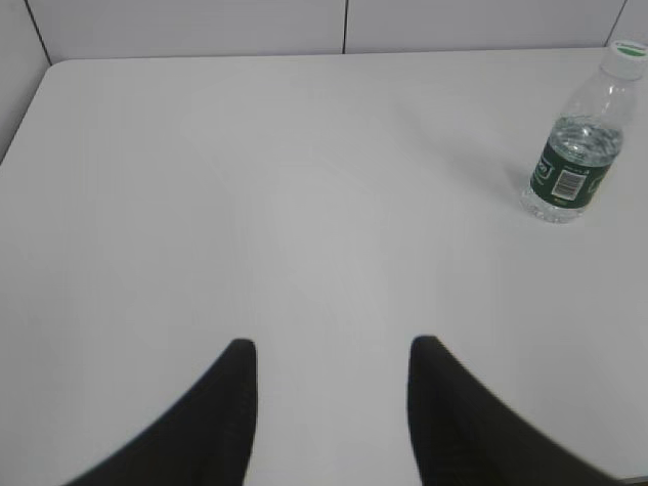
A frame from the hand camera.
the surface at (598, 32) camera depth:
29.5 in
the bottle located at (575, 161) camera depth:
18.2 in
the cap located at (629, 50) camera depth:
16.5 in
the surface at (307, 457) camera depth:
14.0 in
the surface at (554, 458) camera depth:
2.9 in
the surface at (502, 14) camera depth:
28.2 in
